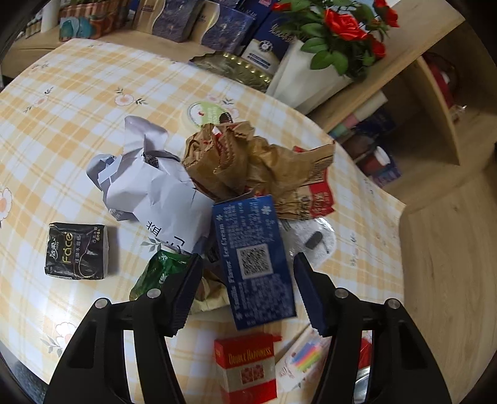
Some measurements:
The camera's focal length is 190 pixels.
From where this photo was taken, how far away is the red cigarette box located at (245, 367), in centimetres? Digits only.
13.4

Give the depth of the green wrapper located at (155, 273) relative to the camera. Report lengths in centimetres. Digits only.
12.6

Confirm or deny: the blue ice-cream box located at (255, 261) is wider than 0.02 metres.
Yep.

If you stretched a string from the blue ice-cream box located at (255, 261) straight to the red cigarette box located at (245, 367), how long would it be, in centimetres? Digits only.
12.1

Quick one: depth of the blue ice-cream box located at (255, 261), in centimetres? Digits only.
11.2

